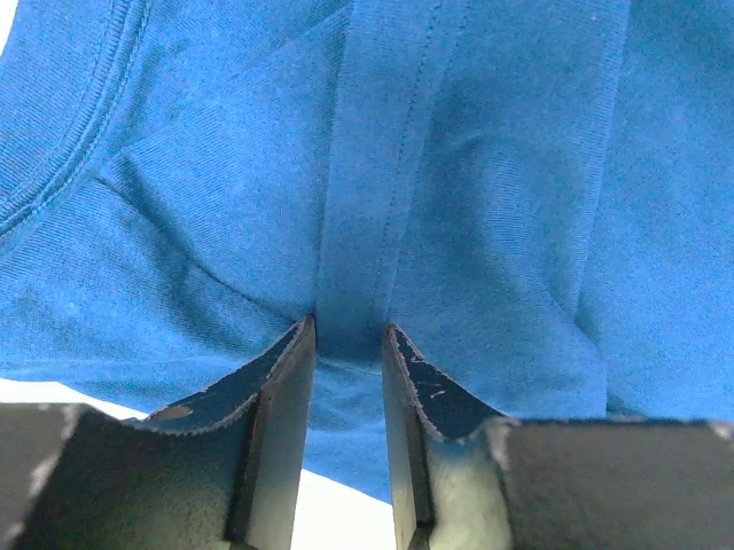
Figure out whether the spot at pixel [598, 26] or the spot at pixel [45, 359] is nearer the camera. The spot at pixel [598, 26] is nearer.
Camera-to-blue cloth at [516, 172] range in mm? I'd estimate 122 mm.
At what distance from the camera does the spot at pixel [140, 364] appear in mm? Close to 143 mm.
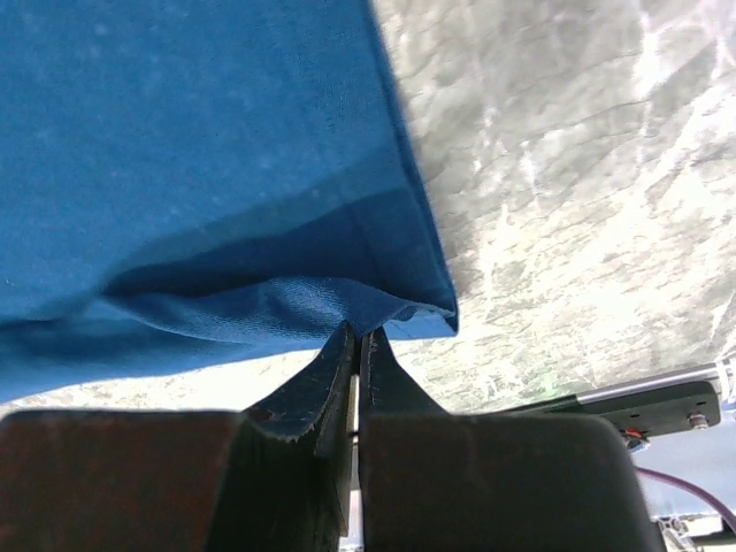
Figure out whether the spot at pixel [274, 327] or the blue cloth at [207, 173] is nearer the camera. The blue cloth at [207, 173] is nearer.
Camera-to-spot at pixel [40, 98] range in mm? I'd estimate 136 mm.
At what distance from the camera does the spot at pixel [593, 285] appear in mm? Close to 211 mm.
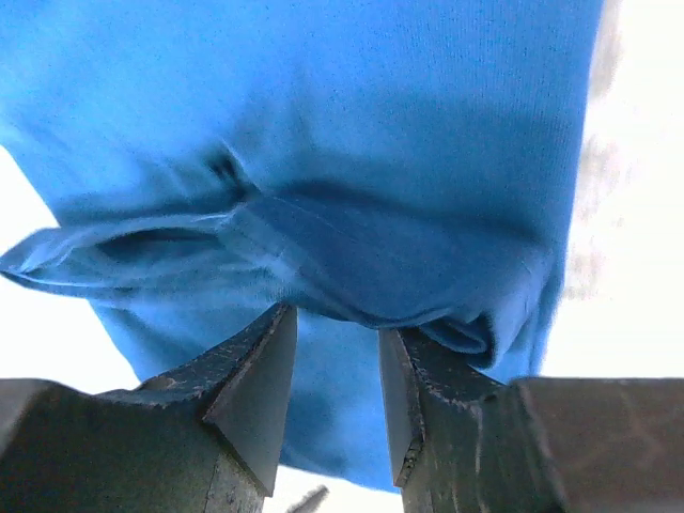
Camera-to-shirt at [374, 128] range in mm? I'd estimate 125 mm.
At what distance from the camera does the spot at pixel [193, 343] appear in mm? Close to 201 mm.
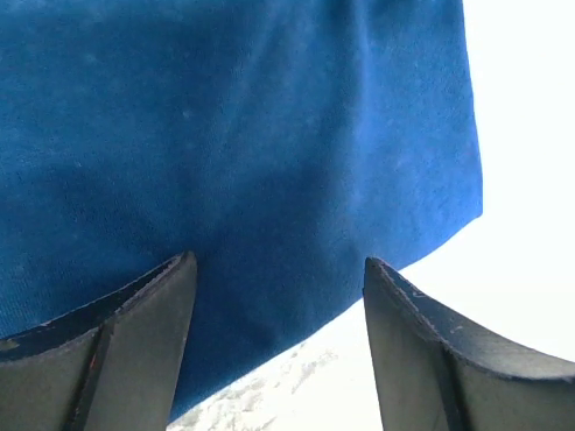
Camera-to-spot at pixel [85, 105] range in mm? I'd estimate 127 mm.
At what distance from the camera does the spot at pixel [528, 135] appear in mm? Close to 250 mm.
